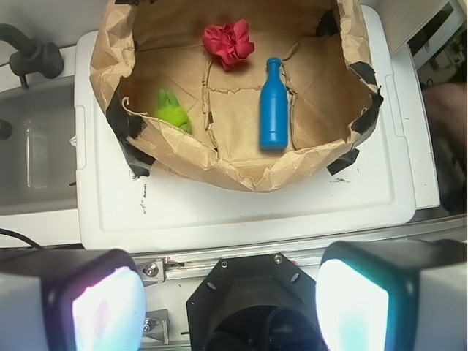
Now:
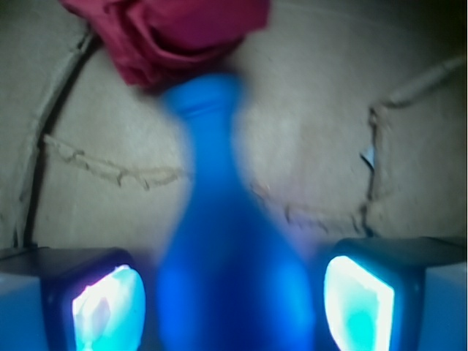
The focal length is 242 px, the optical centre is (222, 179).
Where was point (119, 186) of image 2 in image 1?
[227, 94]
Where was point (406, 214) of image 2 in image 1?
[296, 84]
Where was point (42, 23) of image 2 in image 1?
[193, 59]
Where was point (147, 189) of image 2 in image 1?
[234, 93]
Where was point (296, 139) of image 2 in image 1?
[265, 74]
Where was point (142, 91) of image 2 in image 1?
[226, 71]
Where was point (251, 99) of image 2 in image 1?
[253, 67]
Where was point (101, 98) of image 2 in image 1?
[217, 75]
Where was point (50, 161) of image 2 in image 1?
[208, 92]
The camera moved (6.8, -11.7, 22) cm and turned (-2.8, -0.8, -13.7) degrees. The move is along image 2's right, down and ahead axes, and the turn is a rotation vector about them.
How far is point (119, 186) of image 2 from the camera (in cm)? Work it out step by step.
Same point in image 1: (227, 94)
Lens distortion: small
Corrected for the turn = (227, 94) rotated by (2.8, 0.8, 13.7) degrees = (252, 85)
Disparity in x = 252 - 119 = 133 px
Pixels from centre = 252 - 222 = 30 px
Depth = (focal length · move right - pixels from centre · move ahead) / disparity = (242 · 6.8 - 30 · 22) / 133 = (1645.6 - 660) / 133 = 985.6 / 133 = 7.4 cm
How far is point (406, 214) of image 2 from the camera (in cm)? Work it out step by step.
Same point in image 1: (296, 84)
Lens distortion: too large to triangulate
Estimated depth ≈ 6.8 cm
